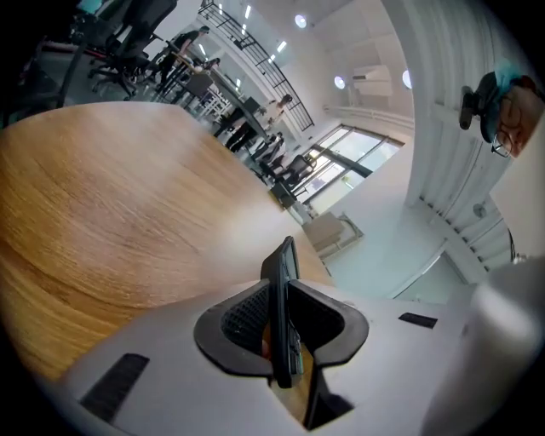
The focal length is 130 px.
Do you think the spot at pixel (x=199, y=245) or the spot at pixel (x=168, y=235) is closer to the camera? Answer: The spot at pixel (x=168, y=235)
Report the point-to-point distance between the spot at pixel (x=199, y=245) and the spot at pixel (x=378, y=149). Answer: ~5.41 m
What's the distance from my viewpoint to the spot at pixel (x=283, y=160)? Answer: ~5.42 m
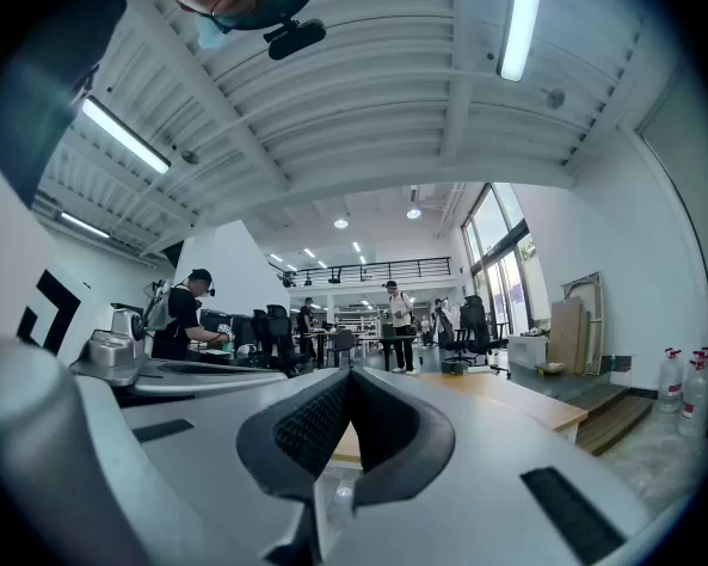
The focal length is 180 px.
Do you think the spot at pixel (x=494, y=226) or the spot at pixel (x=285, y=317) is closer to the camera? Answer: The spot at pixel (x=285, y=317)
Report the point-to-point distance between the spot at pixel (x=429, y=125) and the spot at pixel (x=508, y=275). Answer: ~4.18 m
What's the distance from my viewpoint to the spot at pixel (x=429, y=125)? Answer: ~1.37 m
